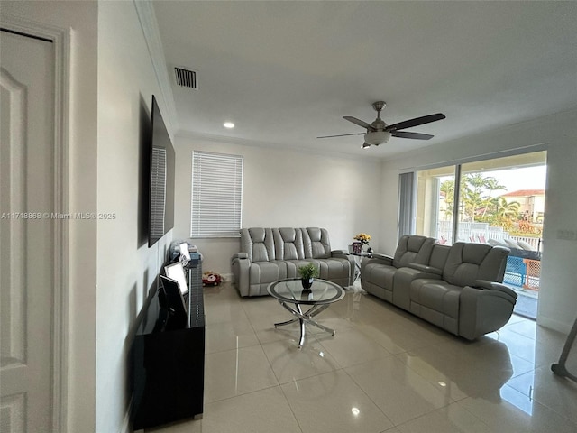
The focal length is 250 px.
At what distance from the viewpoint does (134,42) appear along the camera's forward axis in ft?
4.93

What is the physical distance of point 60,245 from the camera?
0.94 metres

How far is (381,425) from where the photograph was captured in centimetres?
160

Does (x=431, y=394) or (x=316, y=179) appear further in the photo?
(x=316, y=179)

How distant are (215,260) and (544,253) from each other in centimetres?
486

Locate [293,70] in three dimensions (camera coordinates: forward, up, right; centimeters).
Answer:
(226, 133, 5)

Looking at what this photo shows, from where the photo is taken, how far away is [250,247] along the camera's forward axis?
4.34m

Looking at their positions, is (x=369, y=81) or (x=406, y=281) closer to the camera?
(x=369, y=81)

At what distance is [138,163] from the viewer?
1704mm

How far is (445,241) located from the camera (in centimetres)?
457

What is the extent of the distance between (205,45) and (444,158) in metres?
4.33

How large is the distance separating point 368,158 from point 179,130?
3992mm

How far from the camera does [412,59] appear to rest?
2.05m

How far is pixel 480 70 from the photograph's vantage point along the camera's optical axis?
2.19 meters

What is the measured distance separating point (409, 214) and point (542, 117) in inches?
97.1

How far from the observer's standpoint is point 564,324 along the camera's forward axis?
298 cm

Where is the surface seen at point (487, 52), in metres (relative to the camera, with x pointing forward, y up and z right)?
(1.94, 1.28, 1.55)

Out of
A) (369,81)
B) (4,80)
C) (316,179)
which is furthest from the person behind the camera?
(316,179)

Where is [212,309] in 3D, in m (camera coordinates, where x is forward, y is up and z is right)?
(3.31, -1.25, -1.02)

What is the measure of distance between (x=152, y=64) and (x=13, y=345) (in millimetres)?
2071

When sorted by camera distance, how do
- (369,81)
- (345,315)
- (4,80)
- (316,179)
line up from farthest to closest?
1. (316,179)
2. (345,315)
3. (369,81)
4. (4,80)

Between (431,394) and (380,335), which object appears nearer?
(431,394)

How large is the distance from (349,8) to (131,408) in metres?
2.85
